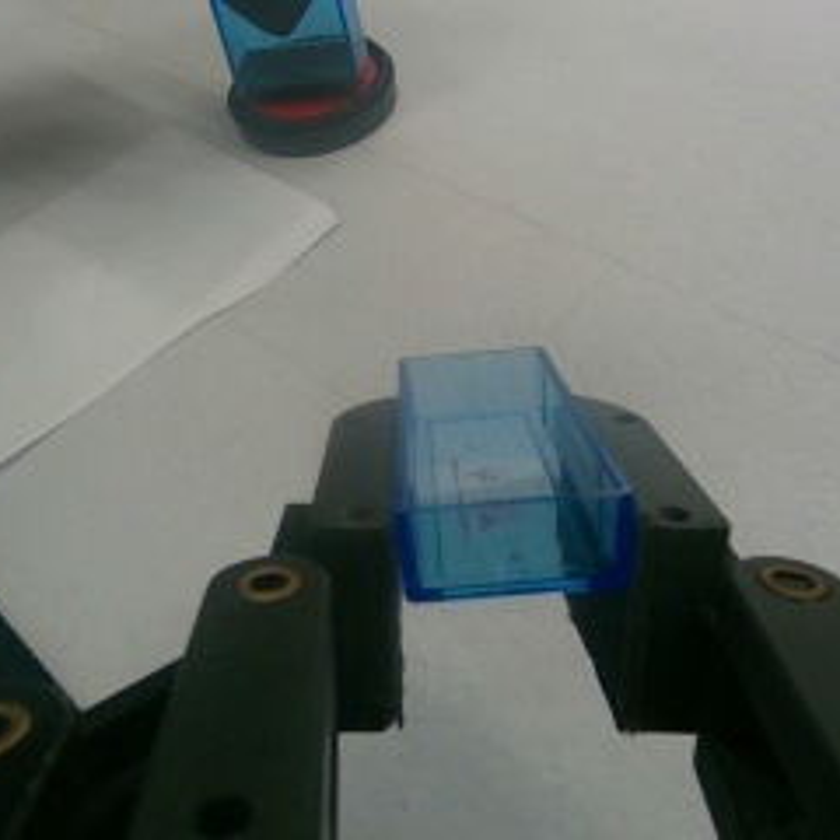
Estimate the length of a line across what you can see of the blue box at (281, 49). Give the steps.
Real span ≈ 5.2 cm
Edges: (225, 49), (365, 49)
Span in pixels = 365 - 225 = 140 px
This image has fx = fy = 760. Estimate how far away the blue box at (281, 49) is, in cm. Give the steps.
Depth = focal length * real span / span in pixels = 760 * 5.2 / 140 = 28.2 cm
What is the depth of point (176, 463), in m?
0.224
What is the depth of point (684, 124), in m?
0.278
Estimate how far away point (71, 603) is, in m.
0.204
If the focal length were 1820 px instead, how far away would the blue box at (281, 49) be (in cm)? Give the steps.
Depth = focal length * real span / span in pixels = 1820 * 5.2 / 140 = 67.6 cm
